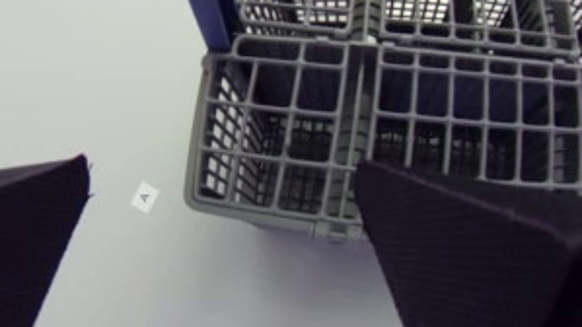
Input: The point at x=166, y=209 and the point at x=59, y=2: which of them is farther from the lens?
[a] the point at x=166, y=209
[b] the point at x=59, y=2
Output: [b]
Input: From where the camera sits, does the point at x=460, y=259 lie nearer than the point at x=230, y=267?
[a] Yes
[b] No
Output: [a]
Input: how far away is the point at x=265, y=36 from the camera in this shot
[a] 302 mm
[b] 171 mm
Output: [b]
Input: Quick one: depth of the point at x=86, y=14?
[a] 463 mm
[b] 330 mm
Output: [b]
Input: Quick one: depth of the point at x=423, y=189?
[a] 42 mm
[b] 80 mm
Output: [b]
